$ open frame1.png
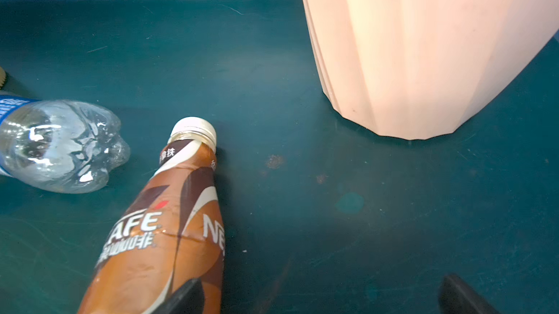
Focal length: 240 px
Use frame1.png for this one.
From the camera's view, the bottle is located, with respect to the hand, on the left.
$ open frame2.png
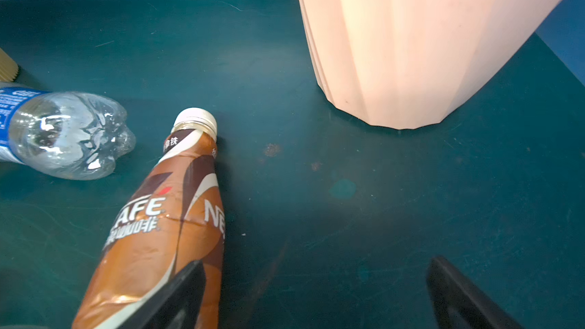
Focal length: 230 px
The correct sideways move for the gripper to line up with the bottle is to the left.
